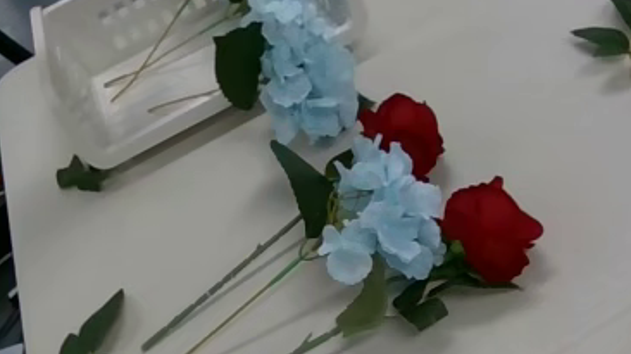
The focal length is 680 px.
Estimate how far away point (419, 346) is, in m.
0.525
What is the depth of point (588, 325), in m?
0.493
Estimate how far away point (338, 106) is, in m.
0.684
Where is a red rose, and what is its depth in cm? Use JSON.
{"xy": [490, 228], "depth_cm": 51.1}
